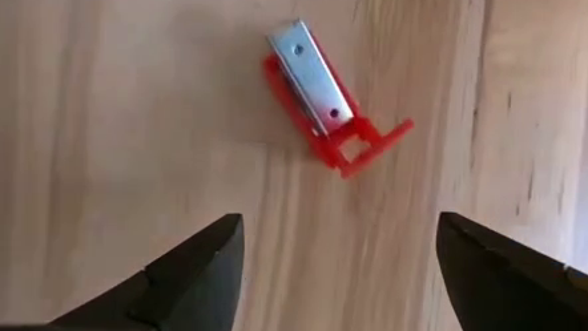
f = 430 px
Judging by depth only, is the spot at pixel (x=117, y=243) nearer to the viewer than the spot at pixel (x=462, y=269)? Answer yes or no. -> No
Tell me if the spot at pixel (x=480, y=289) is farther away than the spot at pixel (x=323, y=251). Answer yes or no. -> No
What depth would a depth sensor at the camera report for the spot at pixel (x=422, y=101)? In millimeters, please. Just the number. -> 146
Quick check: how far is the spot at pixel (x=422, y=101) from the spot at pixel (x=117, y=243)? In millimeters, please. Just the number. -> 108
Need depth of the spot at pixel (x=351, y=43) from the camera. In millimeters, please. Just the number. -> 140
